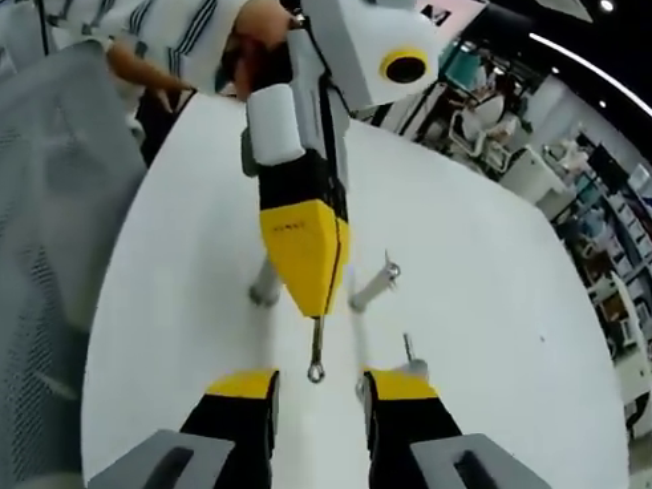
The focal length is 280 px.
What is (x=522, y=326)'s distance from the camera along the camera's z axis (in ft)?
1.14

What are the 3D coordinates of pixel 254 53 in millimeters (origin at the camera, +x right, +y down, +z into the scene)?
(-36, -99, 118)

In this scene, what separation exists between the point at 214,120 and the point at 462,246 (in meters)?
0.42

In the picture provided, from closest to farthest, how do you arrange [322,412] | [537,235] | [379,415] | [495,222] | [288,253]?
[379,415] < [288,253] < [322,412] < [495,222] < [537,235]

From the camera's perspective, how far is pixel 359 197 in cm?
36.6

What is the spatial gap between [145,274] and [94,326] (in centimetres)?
6.1

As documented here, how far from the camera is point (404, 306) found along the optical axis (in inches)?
10.92

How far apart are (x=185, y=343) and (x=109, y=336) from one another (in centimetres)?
5.9

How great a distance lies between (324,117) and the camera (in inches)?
5.78

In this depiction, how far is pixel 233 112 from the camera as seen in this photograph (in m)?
0.39

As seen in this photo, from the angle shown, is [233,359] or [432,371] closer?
[233,359]

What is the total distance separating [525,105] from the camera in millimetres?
3976

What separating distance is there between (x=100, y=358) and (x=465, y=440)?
0.21 meters

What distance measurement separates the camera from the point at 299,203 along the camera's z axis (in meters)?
0.10

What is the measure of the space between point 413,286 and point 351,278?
80mm

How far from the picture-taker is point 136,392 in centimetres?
13.6

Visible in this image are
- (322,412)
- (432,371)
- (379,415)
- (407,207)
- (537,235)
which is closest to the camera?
(379,415)

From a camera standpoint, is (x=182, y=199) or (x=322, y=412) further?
(x=182, y=199)

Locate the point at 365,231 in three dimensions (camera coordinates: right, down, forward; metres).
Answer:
(0.047, -0.015, 0.326)

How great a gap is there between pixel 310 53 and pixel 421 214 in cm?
33.4

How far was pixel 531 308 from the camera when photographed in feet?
1.28

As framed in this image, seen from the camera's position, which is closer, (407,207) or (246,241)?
(246,241)

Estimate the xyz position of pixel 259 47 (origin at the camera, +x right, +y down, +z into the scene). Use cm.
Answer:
(-3.3, -10.1, 11.6)
